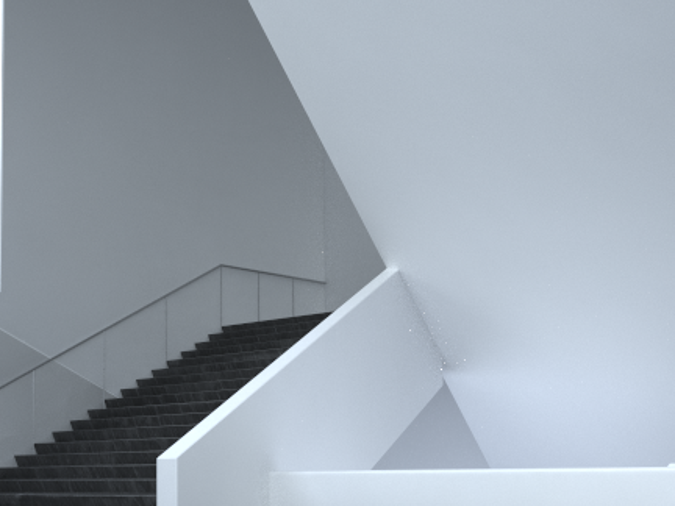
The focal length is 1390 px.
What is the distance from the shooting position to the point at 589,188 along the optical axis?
14154 mm

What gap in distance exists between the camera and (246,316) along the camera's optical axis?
2544cm

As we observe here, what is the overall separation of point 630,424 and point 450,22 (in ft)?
22.0

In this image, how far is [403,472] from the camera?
13240 millimetres

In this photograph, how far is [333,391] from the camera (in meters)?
16.4

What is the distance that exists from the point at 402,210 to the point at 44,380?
22.7 ft

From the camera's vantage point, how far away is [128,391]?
73.1 feet

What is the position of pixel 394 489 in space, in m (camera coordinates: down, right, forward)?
(2.29, 0.55, 13.30)

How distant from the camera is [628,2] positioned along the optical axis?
1163 centimetres

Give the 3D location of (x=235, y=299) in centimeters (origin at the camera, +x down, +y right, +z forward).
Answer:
(84, -183, 2522)

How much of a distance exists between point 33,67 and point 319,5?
8041 millimetres

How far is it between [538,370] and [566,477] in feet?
21.6

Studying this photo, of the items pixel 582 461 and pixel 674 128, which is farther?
pixel 582 461

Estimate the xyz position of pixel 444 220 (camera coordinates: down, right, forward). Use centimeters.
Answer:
(-38, 130, 1670)

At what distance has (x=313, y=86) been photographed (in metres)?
16.2

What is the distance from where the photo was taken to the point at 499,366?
18.9 meters

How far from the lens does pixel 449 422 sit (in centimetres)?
2484

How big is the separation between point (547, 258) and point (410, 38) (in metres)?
3.25

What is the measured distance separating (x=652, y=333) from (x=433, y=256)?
10.6ft

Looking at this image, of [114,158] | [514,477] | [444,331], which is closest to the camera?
[514,477]

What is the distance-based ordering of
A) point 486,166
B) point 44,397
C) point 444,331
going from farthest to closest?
point 44,397
point 444,331
point 486,166

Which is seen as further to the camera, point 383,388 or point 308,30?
point 383,388

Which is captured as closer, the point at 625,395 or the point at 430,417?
the point at 625,395
